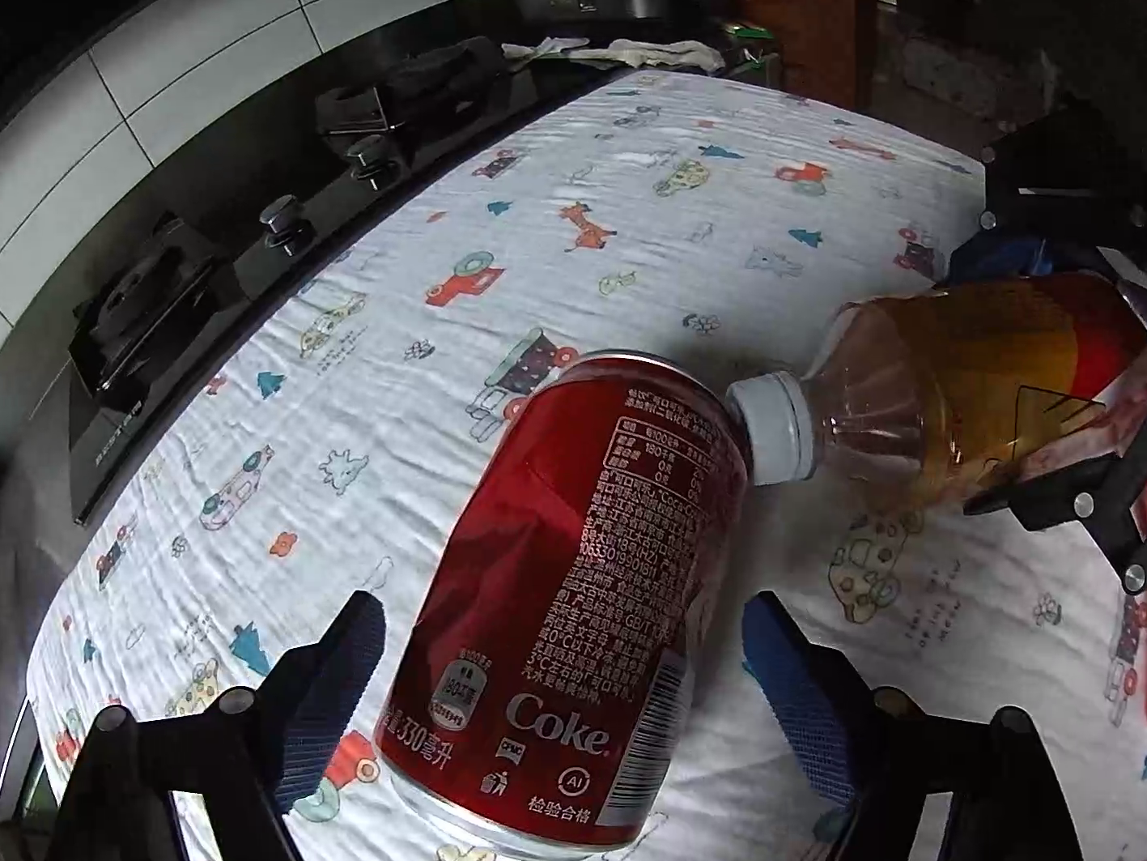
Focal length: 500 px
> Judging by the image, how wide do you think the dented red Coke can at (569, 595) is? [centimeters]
approximately 6 centimeters
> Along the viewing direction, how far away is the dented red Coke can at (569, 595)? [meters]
approximately 0.09 meters
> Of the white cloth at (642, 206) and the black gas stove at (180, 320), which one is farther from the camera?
the black gas stove
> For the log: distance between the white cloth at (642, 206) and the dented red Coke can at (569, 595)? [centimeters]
approximately 24 centimeters
